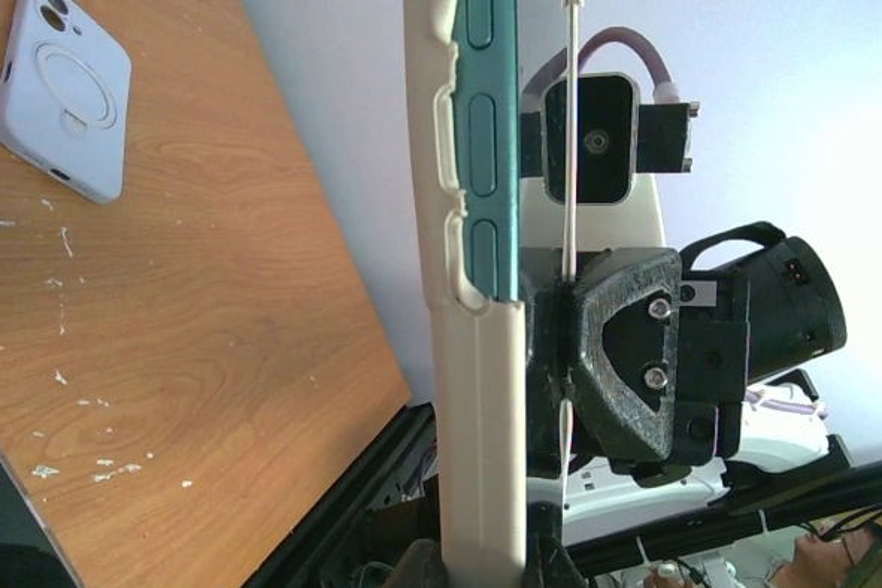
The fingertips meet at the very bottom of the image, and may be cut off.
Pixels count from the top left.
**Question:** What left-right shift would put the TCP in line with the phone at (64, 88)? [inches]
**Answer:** Left 10.6 in.

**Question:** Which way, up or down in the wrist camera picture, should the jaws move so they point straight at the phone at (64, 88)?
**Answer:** Up.

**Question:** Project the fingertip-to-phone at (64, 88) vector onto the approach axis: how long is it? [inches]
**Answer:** About 13.3 in.

